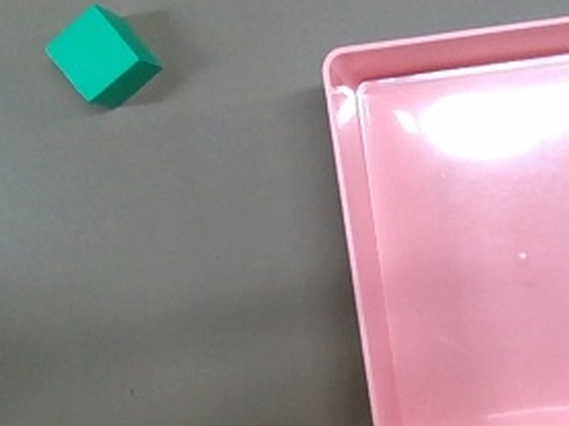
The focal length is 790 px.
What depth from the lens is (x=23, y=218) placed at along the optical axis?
2.177ft

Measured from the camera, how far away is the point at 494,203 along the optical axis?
0.592m

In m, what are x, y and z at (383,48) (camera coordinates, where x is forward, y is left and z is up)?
(0.501, -0.063, 0.102)

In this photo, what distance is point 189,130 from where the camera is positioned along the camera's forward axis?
63.4cm

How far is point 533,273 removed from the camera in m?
0.589

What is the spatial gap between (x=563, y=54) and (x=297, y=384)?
1.067 ft

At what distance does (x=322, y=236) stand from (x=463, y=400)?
17.1 centimetres

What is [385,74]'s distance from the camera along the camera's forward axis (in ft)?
1.923

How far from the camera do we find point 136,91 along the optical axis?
0.638 metres

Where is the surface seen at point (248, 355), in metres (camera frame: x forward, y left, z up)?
(0.636, 0.027, -0.114)

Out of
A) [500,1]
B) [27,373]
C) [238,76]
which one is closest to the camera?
[500,1]

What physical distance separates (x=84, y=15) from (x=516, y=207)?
33.7 cm

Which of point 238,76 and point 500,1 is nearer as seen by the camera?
point 500,1

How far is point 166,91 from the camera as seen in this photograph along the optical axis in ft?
2.084

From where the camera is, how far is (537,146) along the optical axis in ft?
1.913

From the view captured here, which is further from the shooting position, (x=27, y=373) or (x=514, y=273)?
(x=27, y=373)

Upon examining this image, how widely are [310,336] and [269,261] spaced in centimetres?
6.8

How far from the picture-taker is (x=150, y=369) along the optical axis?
652 mm

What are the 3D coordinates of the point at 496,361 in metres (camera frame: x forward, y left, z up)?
(0.599, -0.166, -0.116)

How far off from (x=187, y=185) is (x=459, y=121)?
0.704 ft

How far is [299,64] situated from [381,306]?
192 millimetres

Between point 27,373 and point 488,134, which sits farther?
point 27,373

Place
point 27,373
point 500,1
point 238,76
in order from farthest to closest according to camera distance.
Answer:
point 27,373 > point 238,76 > point 500,1
